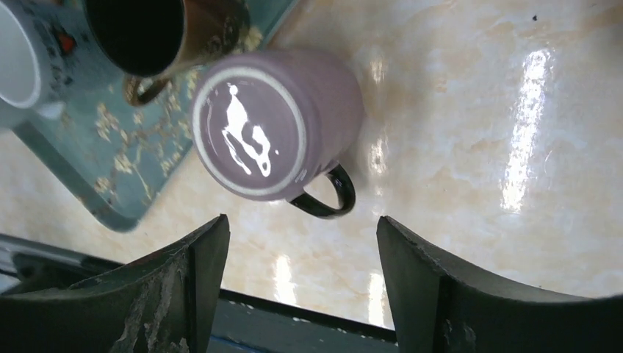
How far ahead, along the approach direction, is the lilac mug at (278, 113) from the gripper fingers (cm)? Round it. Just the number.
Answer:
4
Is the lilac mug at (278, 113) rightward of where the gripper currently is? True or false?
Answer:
false
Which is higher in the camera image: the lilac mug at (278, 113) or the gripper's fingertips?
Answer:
the lilac mug at (278, 113)
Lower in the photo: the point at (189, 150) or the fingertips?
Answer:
the fingertips
